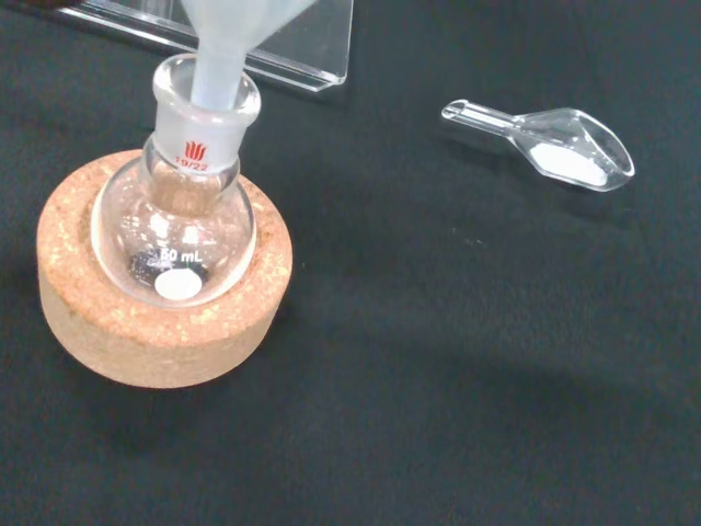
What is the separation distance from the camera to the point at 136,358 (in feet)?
0.646

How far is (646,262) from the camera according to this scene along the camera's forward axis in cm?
33.6

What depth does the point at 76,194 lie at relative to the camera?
8.24 inches

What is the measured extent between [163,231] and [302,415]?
7.9 centimetres

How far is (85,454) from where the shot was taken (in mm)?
196

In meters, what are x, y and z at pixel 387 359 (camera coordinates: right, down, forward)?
(0.013, 0.036, 0.250)

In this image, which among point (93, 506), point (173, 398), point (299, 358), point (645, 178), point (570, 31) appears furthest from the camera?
point (570, 31)

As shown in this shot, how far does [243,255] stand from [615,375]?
171 millimetres

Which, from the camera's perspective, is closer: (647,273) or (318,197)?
(318,197)

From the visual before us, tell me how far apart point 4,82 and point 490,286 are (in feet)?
0.702

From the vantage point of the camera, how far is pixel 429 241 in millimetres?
294

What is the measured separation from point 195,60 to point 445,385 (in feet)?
0.487

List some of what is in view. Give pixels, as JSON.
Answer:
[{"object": "clear funnel", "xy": [225, 44]}, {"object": "clear scoop", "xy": [560, 148]}, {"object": "cork ring", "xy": [131, 330]}, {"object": "small clear round-bottom flask", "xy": [176, 225]}]

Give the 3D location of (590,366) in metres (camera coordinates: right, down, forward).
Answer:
(0.100, 0.043, 0.283)

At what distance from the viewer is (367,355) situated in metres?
0.249

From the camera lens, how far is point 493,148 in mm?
348

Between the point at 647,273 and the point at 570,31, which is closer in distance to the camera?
the point at 647,273

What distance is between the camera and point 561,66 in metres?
0.422
